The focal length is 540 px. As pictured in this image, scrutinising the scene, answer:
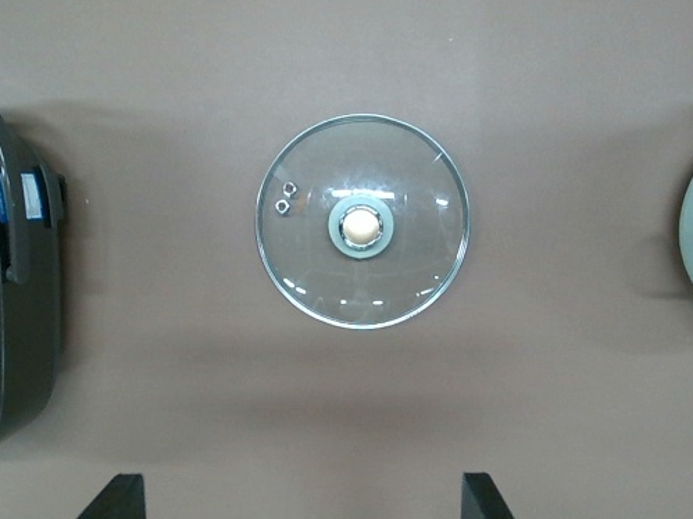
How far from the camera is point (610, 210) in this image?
23.77 inches

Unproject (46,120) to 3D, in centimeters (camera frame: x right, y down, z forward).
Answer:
(-33.6, -15.6, 60.1)

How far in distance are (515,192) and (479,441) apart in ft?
0.969

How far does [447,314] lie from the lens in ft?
2.029

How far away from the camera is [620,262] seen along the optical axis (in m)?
0.610

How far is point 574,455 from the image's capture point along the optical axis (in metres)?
0.634

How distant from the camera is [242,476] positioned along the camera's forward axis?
642 mm

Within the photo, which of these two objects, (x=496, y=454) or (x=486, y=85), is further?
(x=496, y=454)

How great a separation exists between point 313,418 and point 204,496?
0.556 feet

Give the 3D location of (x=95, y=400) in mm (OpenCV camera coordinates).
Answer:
(-303, 170, 635)

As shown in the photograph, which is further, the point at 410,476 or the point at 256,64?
the point at 410,476

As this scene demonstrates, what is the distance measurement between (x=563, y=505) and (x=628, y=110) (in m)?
0.466

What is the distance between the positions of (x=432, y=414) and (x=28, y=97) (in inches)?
23.02

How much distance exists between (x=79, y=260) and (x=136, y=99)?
7.68 inches

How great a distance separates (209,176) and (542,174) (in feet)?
1.216

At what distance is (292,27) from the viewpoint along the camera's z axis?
0.587 meters

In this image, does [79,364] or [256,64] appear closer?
[256,64]

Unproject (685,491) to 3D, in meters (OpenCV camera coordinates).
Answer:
(0.408, 0.280, 0.636)

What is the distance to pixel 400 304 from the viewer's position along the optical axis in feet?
2.026

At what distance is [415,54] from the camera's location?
0.589 metres

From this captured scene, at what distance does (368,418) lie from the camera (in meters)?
0.633
